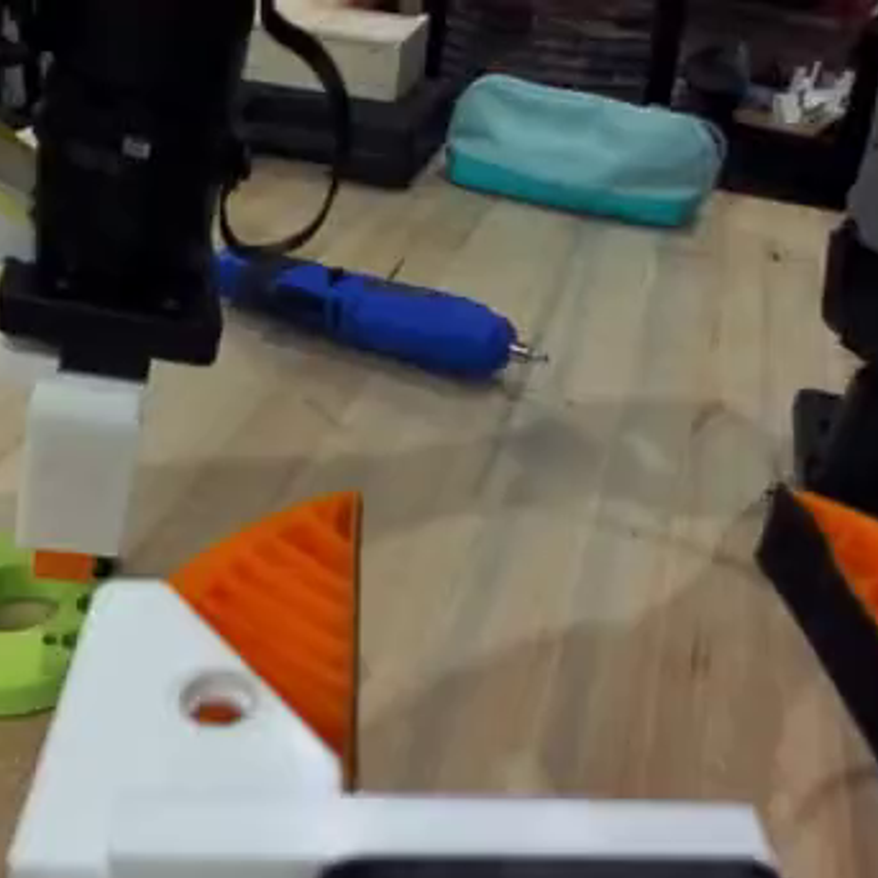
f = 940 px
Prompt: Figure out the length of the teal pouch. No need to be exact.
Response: My estimate is 0.23 metres.

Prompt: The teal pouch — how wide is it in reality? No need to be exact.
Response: I'd put it at 0.10 metres.

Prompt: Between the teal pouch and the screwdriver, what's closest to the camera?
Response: Going with the screwdriver.

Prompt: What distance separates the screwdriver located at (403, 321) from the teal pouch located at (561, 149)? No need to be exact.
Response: Approximately 0.34 metres.

